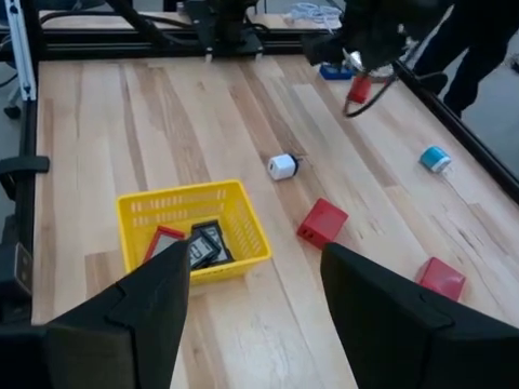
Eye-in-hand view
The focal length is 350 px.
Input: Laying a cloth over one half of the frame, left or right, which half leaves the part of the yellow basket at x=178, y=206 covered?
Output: Left.
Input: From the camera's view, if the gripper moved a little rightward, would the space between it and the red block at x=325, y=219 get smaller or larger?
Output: Smaller.
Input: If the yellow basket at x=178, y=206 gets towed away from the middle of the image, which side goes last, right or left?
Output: Right.
